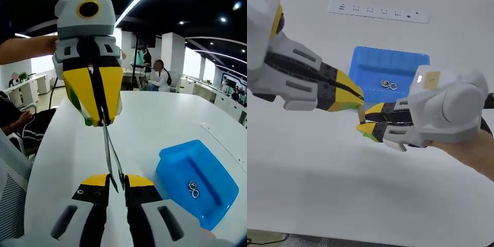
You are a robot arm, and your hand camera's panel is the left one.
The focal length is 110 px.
How far do you reckon the smooth white table at 169,124 is from the point at 108,54? 0.326 m
How far do you reckon the point at 37,79 is from the point at 186,89? 4.861 m
How far do you reckon the point at 160,170 is from the point at 140,117? 0.233 m
